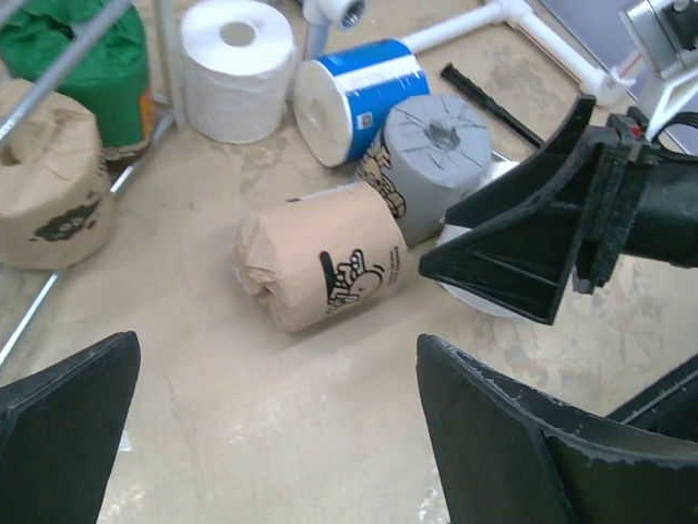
If the tan-wrapped roll at pixel 321,246 started tipping sideways toward the green roll at pixel 108,81, which side of the tan-wrapped roll at pixel 321,246, left or right as the camera sees it, would need a brace?
Left
In this photo, which edge of the green roll at pixel 108,81 faces toward the blue roll at pixel 362,79: left or right?
Right
If a level laser beam moves upward across the image from its bottom, which of the tan-wrapped roll at pixel 321,246 or the green roll at pixel 108,81 does it cross first?
The tan-wrapped roll
